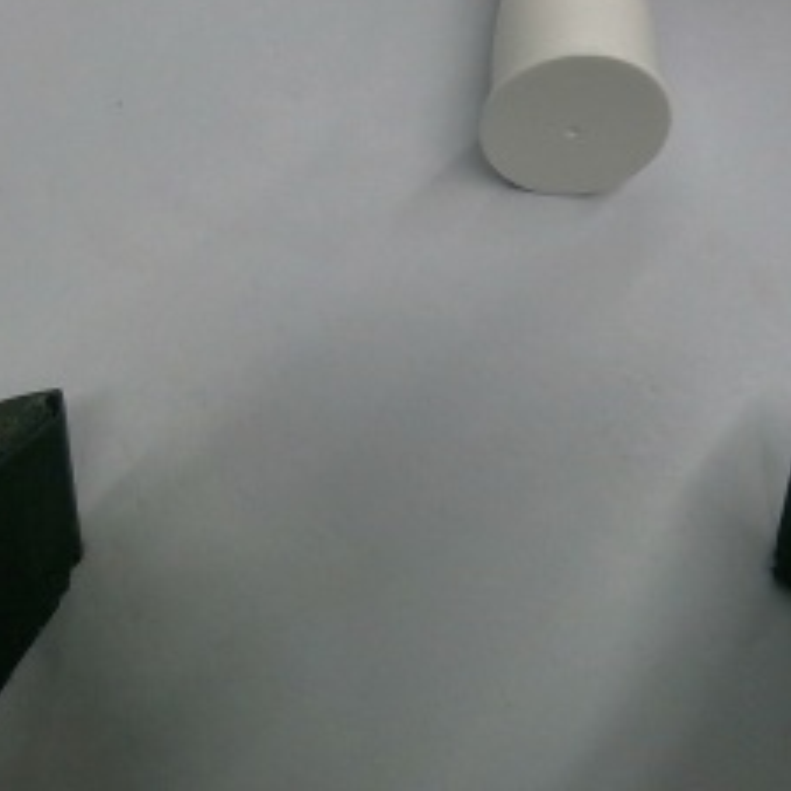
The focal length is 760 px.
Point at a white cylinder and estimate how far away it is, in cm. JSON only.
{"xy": [575, 127], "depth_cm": 11.1}
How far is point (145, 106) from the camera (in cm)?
13.4
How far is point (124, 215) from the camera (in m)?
0.124
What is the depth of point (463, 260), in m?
0.120
